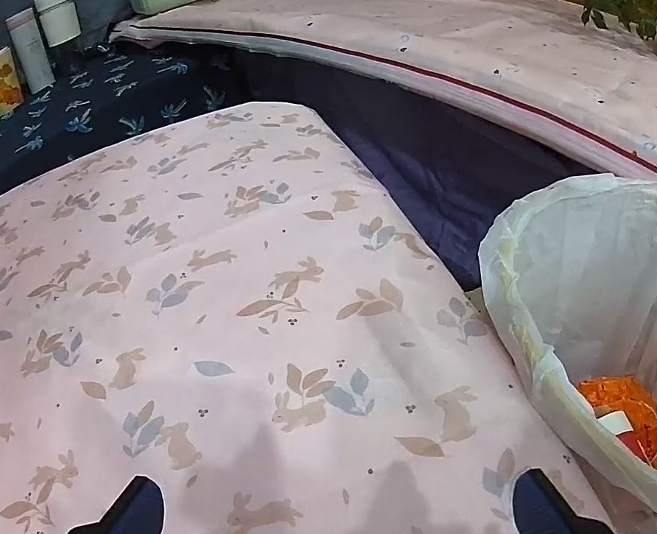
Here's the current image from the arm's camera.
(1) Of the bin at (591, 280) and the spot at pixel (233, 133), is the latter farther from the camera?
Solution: Yes.
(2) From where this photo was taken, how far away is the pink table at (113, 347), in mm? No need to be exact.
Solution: 225 mm.
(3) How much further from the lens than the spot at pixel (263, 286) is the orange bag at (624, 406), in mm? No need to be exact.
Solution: 58 mm.
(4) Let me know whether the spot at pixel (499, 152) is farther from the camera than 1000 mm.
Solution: No.
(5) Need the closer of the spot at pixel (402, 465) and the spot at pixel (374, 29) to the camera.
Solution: The spot at pixel (402, 465).
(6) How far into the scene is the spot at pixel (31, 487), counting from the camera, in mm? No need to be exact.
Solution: 167 mm.
